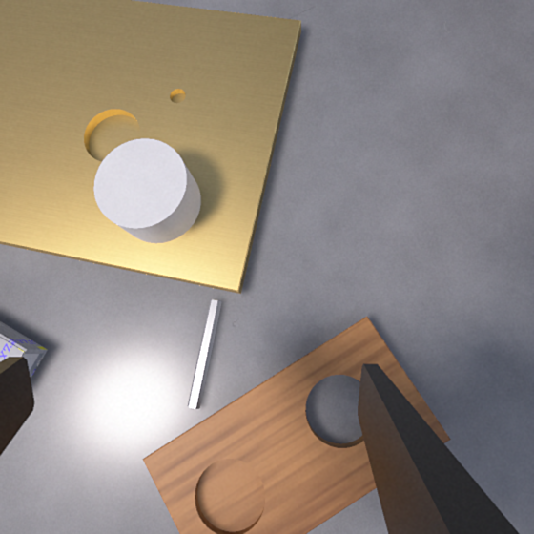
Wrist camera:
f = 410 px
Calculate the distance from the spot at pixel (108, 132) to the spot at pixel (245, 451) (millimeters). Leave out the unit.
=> 172
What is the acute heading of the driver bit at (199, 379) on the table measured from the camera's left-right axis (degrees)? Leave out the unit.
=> 79
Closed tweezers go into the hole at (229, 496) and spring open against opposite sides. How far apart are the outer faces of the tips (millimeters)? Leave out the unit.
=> 30
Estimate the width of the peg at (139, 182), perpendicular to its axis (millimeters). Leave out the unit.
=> 41
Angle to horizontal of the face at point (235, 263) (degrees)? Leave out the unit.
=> 0
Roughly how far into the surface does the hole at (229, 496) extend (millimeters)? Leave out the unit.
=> 5
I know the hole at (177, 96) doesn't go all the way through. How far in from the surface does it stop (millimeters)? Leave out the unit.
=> 4
